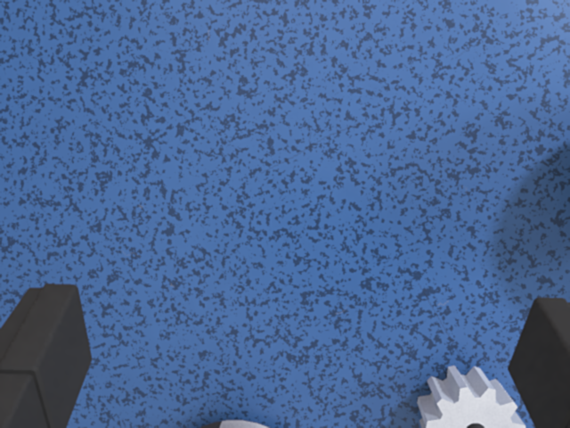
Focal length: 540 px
> What distance is the gear @ [468, 403] from the camera at? Give it in cm. Tell me briefly.
About 21.6 cm.
> depth of the point at [473, 37]
Give it in cm. Tell me briefly.
I'd say 22.2 cm.
> Can you measure the point at [216, 362] to the point at [175, 115]? Give it in cm. Tell me briefly.
Approximately 11.3 cm.
> Depth estimate for the point at [216, 362], please. Give it in cm. Tell me briefly.
It's about 24.6 cm away.
> Checking: how far is the point at [89, 150] from my camera right now? Give it in cm. Tell me briefly.
About 24.0 cm from the camera.
> Depth to the point at [117, 261], please. Give it in cm. Tell me briefly.
Maybe 24.5 cm.
> I want to know how far the point at [89, 150] is from the gear @ [468, 403]. Give it in cm. Tell me briefly.
~19.3 cm
> If you measured straight from the point at [341, 131] to the point at [117, 261] with a ruler, what would you get? Give it in cm. Tell me briefly.
Best guess: 11.6 cm.
